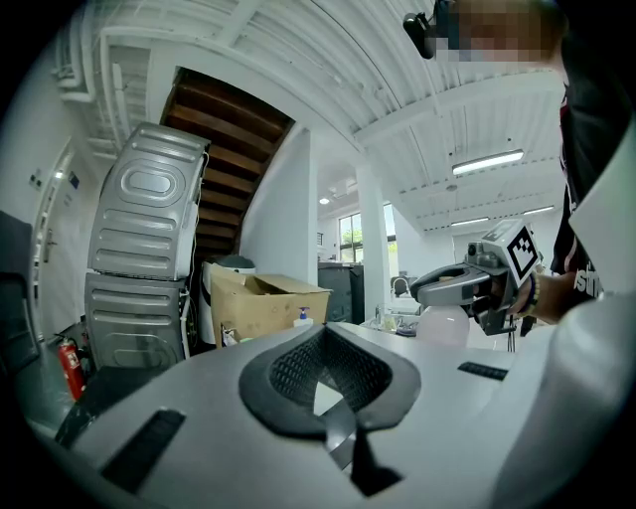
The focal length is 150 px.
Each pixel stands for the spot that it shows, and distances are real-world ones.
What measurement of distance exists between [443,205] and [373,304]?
3795mm

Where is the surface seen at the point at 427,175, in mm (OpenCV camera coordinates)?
(2023, -1436, 2268)

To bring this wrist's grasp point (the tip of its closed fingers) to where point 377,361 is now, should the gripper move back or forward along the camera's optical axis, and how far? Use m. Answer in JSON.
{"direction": "back", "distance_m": 0.057}

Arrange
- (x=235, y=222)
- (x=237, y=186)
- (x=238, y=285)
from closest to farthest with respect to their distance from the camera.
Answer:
(x=238, y=285) < (x=237, y=186) < (x=235, y=222)

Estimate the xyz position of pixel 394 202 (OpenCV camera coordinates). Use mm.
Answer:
(1553, -1042, 2857)

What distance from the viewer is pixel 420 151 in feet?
5.69

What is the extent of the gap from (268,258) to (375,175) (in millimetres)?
1707

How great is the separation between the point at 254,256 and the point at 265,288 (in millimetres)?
883

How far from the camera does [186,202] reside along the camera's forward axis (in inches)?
24.08

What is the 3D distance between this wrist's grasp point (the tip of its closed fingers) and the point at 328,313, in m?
1.28

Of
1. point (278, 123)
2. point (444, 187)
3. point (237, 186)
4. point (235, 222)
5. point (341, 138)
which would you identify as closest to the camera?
point (278, 123)

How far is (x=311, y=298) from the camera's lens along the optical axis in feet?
2.53

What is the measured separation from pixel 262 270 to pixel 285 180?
3.377 ft

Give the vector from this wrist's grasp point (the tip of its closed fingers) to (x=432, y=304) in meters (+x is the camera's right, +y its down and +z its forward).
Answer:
(0.138, 0.014, 0.051)

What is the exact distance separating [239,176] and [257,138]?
0.50 meters

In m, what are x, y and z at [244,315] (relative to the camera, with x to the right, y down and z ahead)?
(-0.303, 0.259, 0.550)

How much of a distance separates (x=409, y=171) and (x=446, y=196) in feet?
5.28

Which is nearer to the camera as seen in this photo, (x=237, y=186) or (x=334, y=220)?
(x=237, y=186)

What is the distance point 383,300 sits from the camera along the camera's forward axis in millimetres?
1530

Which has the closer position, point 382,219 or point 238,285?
point 238,285

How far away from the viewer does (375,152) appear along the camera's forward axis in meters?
1.89

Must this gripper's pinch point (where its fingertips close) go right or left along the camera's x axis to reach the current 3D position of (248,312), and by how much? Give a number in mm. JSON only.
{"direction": "left", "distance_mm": 297}

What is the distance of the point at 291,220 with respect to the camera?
1.32m

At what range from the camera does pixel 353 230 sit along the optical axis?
4766 millimetres

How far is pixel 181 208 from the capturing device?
58.7 centimetres

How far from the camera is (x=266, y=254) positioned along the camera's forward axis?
5.248 feet

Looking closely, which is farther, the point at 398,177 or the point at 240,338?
the point at 398,177
